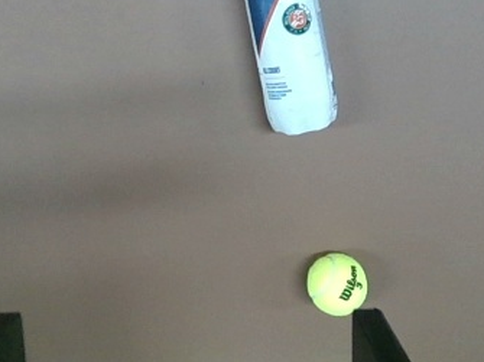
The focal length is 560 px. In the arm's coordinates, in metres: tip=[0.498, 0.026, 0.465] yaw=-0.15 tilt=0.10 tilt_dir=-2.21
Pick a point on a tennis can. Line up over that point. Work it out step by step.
Tennis can: at (286, 26)
Going straight down, the gripper lands at: (231, 84)
Offset right in the picture ≈ 0.057 m
Offset up in the picture ≈ 0.066 m
Picture right, in the arm's axes = (cos(yaw), sin(yaw)) = (cos(-0.15), sin(-0.15)) = (0.989, -0.149)
Picture up, in the arm's axes = (-sin(yaw), cos(yaw)) = (0.149, 0.989)
Move = offset right * picture right + offset up * picture up = 0.057 * (0.989, -0.149) + 0.066 * (0.149, 0.989) = (0.066, 0.057) m
Target = tip + move = (0.498, 0.026) + (0.066, 0.057) = (0.564, 0.083) m
Length of the move = sqrt(0.066^2 + 0.057^2) = 0.087 m
Lined up already (within 0.02 m)? 0.087 >= 0.02, so no
